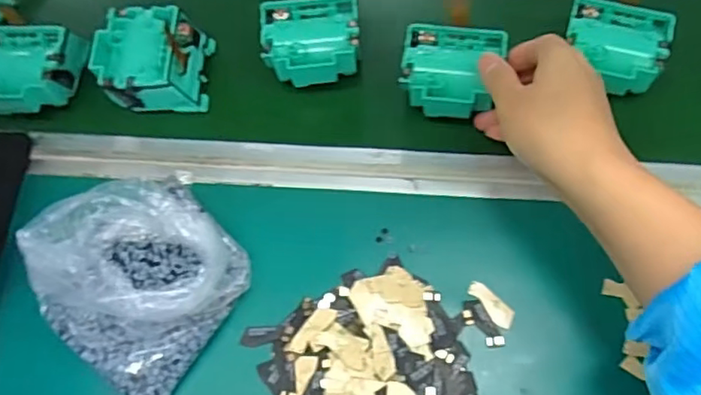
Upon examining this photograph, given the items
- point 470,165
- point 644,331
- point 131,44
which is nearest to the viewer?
point 644,331

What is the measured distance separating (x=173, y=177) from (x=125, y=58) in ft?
0.346

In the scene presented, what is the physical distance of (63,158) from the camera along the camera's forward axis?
47.9 centimetres

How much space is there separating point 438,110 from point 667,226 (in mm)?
200

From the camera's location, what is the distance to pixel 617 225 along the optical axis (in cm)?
31.3

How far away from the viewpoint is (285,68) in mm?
467

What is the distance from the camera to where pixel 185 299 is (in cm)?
36.2

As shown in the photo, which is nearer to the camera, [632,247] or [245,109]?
[632,247]

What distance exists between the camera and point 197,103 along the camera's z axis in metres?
0.489

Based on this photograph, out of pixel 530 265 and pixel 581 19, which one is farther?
pixel 581 19

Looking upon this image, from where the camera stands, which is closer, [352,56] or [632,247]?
[632,247]

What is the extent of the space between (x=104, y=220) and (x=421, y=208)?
21.8cm

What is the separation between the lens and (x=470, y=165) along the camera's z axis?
0.437 meters

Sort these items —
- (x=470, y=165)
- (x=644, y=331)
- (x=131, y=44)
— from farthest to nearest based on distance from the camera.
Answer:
1. (x=131, y=44)
2. (x=470, y=165)
3. (x=644, y=331)

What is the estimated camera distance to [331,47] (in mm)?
464

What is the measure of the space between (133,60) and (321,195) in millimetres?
182

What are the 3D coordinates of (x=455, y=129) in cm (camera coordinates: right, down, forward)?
(8.2, -5.1, 46.0)

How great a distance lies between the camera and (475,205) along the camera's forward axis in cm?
42.5

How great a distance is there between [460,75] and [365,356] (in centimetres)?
21.4

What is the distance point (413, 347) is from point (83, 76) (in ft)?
1.145

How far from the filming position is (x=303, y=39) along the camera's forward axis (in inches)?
18.51

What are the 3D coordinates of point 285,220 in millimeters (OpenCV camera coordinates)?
(-46, 18, 434)

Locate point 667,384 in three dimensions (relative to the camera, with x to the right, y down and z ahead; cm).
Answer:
(15.9, 9.3, 27.9)
